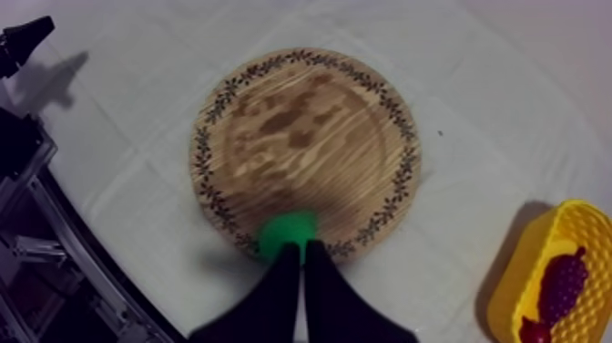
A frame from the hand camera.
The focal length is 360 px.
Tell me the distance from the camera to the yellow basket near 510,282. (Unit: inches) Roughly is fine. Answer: About 15 inches
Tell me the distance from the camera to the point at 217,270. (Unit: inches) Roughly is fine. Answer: About 17 inches
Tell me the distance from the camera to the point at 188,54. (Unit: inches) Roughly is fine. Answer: About 19 inches
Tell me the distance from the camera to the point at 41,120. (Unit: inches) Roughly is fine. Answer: About 18 inches
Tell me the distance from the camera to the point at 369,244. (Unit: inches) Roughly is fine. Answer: About 17 inches
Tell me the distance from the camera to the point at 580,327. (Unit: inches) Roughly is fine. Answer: About 15 inches
